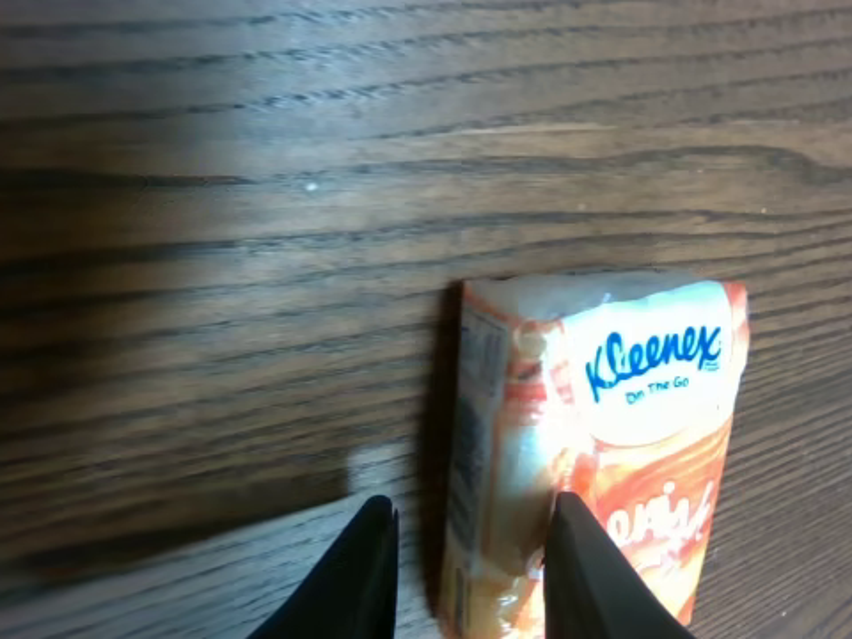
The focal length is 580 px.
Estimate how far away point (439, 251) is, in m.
0.101
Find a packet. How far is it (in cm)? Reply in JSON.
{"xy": [600, 364], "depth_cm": 9.0}
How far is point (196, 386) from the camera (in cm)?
8.7
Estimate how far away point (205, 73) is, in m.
0.078
